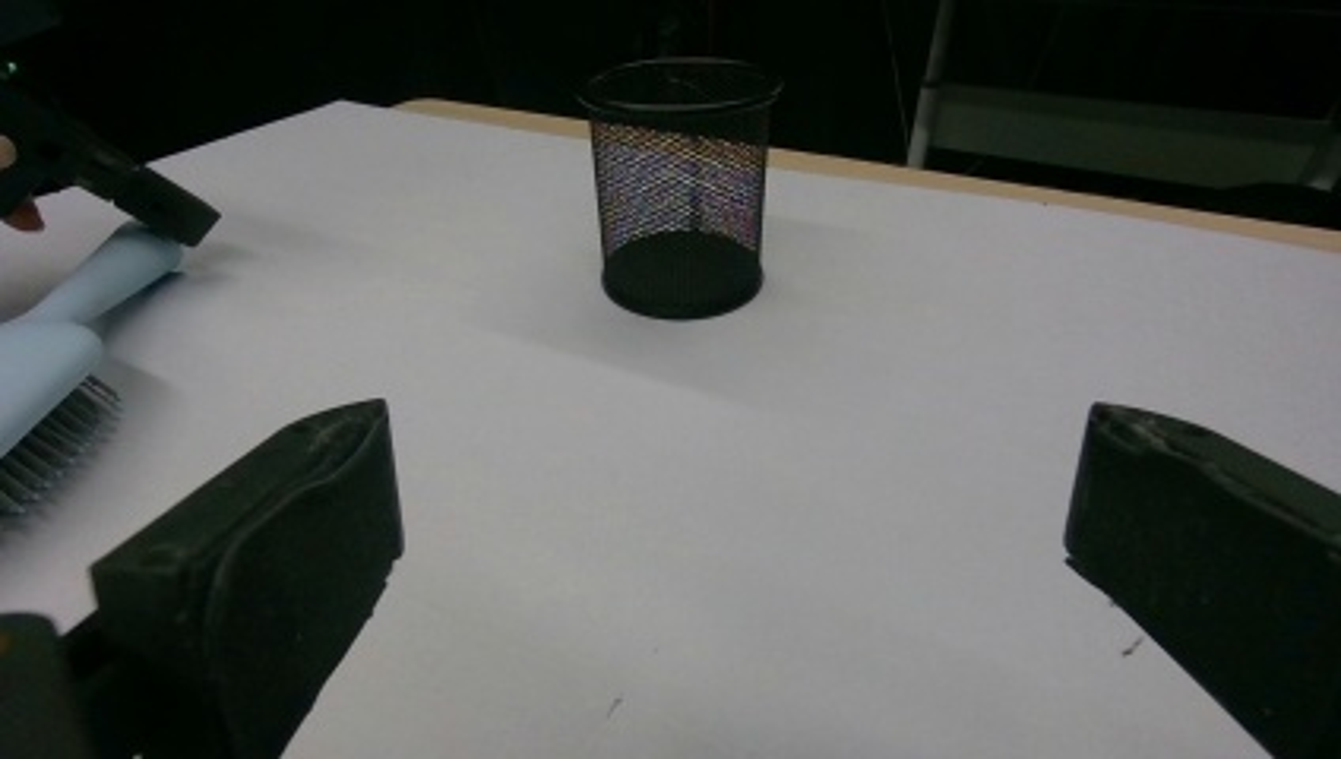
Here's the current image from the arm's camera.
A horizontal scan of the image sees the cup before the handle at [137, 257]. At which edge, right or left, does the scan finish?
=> Left.
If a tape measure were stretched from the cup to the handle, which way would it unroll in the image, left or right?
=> Left.
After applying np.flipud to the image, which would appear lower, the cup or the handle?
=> The cup.
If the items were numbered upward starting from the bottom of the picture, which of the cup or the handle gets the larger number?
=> The cup.
